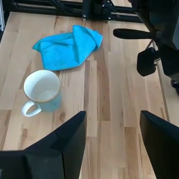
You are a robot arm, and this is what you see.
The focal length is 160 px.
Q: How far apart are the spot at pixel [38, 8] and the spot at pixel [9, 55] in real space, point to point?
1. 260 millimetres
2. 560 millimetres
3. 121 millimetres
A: 1
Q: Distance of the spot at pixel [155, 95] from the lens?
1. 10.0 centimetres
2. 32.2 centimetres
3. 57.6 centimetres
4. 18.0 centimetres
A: 3
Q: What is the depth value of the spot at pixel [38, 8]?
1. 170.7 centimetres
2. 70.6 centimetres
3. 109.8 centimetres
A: 2
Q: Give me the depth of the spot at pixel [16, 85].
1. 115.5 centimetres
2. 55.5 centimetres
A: 2
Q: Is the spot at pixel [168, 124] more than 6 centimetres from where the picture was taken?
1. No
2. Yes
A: 2
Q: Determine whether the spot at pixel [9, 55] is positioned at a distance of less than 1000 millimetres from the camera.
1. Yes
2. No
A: 1
